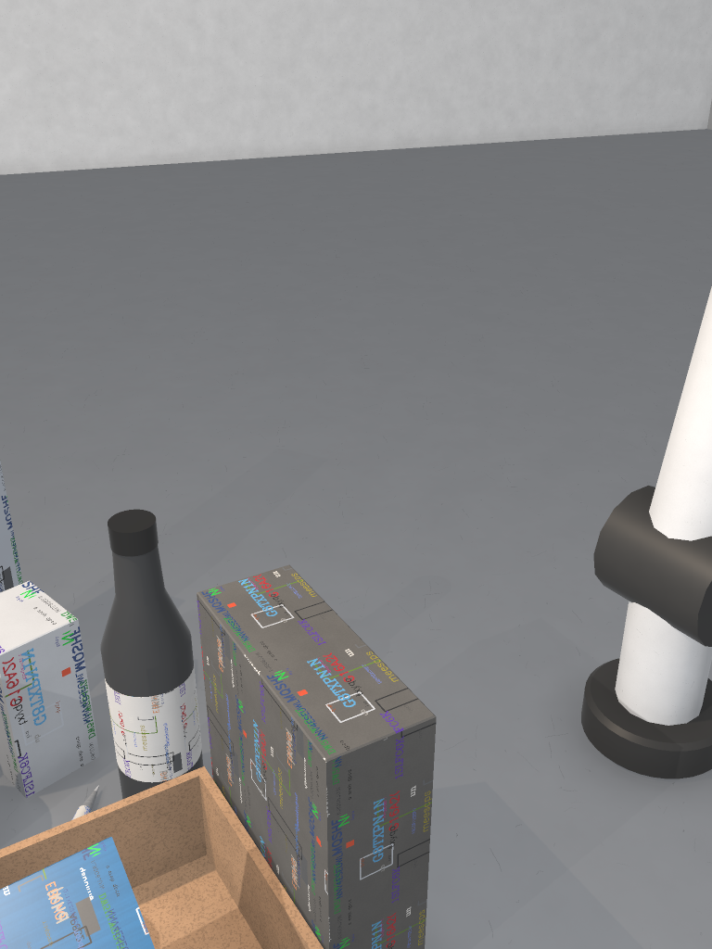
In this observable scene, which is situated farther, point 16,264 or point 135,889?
point 16,264

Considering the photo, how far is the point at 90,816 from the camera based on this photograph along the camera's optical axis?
592 mm

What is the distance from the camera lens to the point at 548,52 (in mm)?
3568

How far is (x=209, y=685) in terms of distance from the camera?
59.5 centimetres

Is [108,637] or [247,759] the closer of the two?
[247,759]

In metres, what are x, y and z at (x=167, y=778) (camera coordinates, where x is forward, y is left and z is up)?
(0.666, 0.131, -0.210)

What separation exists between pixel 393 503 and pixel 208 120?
246.5cm

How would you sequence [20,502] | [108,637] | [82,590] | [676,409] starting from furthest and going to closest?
1. [676,409]
2. [20,502]
3. [82,590]
4. [108,637]

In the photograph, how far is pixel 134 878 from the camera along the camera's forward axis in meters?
0.629

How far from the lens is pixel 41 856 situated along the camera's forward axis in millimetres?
581

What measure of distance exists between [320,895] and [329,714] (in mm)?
103

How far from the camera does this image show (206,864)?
649 mm

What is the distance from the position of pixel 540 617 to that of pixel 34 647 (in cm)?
46.5

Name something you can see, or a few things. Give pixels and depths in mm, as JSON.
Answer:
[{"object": "bottle", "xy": [147, 664], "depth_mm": 621}]

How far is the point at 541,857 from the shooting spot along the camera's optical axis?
0.658 meters

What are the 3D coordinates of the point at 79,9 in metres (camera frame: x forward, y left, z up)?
(2.905, 0.836, 1.404)

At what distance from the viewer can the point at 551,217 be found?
2471mm

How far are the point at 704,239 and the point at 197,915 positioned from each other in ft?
6.753
